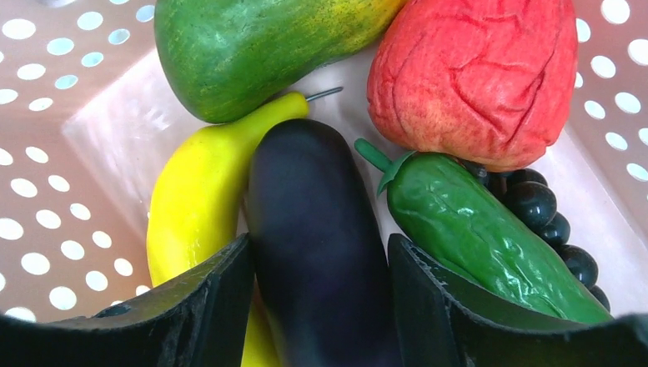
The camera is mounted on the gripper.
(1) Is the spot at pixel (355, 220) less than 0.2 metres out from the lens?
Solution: yes
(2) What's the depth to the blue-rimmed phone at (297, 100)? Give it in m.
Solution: I don't see any blue-rimmed phone in this image.
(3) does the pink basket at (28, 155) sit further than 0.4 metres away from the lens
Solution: no
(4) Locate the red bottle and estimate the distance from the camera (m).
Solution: I can't see the red bottle here.
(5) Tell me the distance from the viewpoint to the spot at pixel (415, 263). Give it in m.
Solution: Estimated at 0.107 metres.
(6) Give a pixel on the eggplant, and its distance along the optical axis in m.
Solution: (312, 197), 0.124 metres
